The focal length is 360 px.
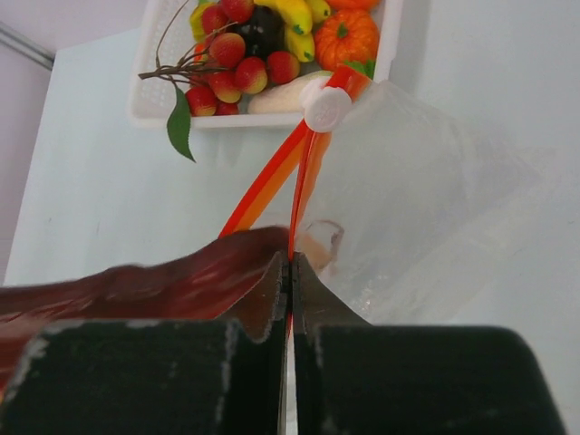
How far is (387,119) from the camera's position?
0.417m

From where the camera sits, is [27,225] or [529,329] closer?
[529,329]

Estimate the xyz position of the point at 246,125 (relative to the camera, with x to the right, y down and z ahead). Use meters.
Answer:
(-0.048, -0.097, 0.390)

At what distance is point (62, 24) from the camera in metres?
0.686

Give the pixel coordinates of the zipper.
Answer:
[272, 181]

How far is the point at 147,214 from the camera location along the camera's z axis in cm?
56.2

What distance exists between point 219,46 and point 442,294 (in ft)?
1.184

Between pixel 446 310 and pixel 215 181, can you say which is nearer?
pixel 446 310

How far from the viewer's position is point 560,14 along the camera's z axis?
1.239ft

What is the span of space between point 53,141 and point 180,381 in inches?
33.14

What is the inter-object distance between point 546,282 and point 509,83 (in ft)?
0.705

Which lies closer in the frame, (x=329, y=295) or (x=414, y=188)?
(x=329, y=295)

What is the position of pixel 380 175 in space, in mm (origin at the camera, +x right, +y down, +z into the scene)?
(105, -45, 410)

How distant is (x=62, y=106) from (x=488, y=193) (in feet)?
2.583

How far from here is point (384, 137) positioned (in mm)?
415

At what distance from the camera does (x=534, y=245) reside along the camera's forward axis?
344 millimetres

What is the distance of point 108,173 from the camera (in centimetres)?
62.0

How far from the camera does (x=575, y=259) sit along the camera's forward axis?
328 mm
